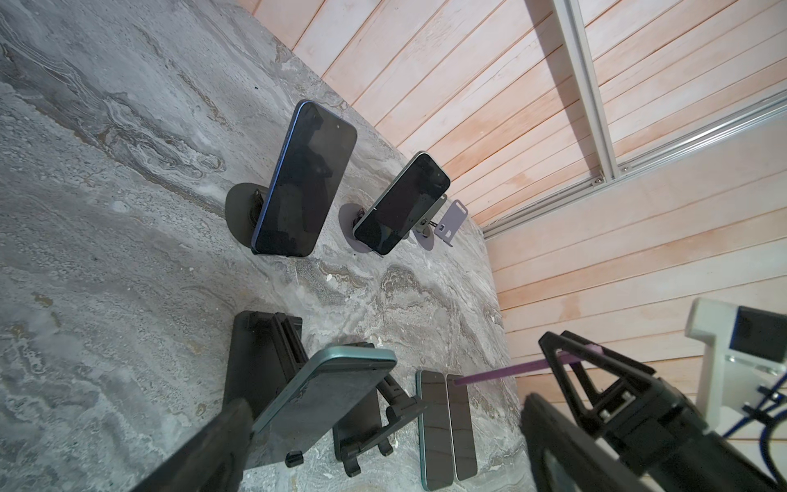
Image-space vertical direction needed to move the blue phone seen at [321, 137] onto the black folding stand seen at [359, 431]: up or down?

down

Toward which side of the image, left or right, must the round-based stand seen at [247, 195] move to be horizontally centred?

right

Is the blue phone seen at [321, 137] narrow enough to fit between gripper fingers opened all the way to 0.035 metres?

no

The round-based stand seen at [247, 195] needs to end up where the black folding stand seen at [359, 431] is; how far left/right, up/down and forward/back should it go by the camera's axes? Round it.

0.13 metres to the right, 0.25 metres down, 0.00 metres forward

